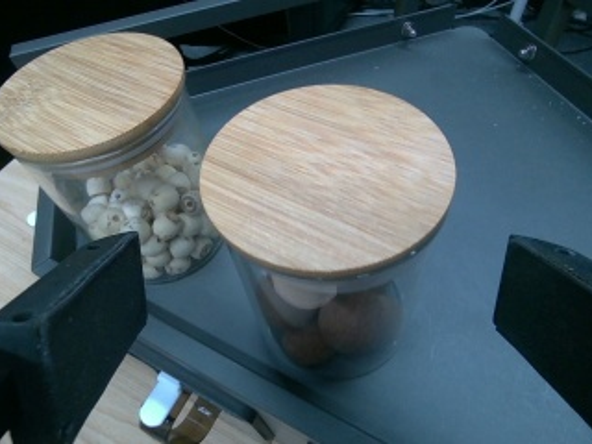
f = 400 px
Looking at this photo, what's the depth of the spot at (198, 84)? Around 26.5 centimetres.
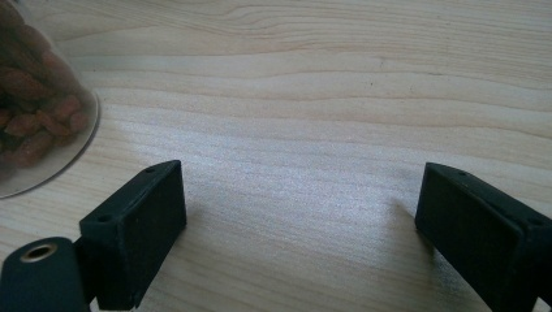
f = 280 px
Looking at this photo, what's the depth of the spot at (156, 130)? Around 11.9 centimetres.
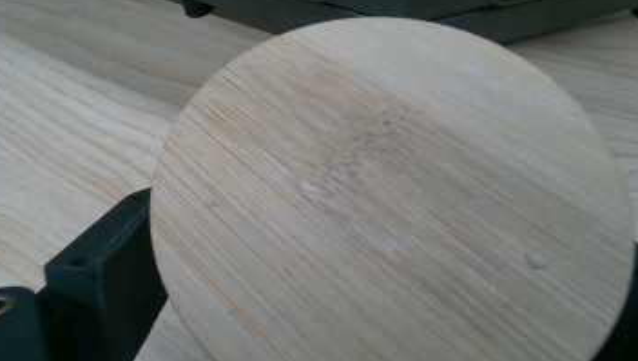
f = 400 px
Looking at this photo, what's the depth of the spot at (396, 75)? Around 6.7 centimetres.
